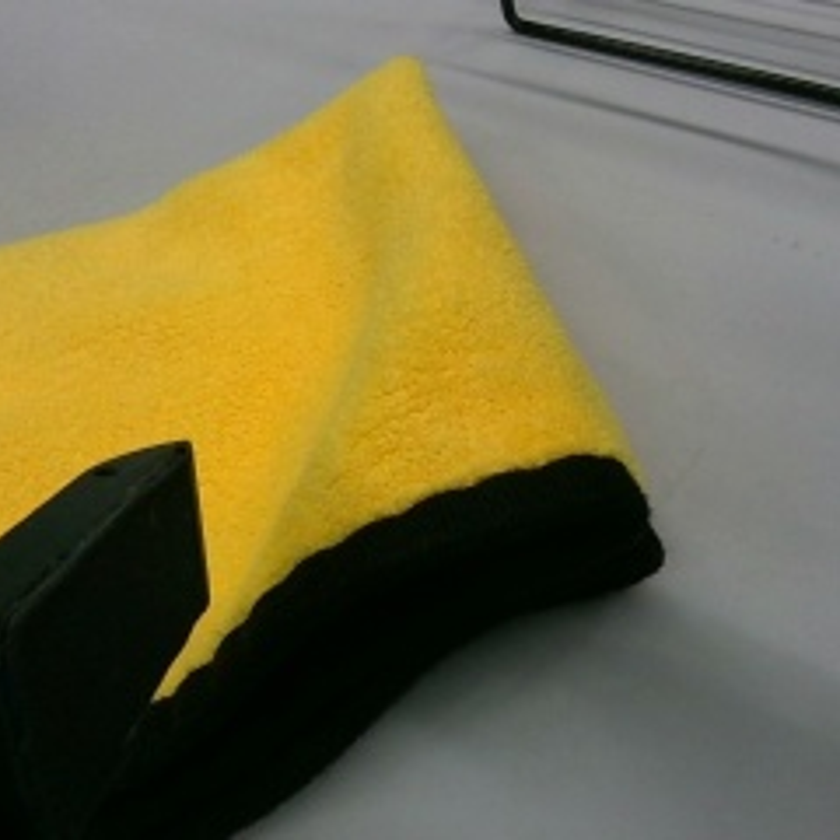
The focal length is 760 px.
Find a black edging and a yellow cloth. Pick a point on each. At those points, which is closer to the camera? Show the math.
Black edging: pixel (519, 544), depth ≈ 12.9 cm
Yellow cloth: pixel (299, 323), depth ≈ 17.5 cm
Comparison: 12.9 < 17.5
Closer: black edging
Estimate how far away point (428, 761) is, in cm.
12.9
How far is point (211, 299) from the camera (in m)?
0.183
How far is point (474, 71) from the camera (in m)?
0.245
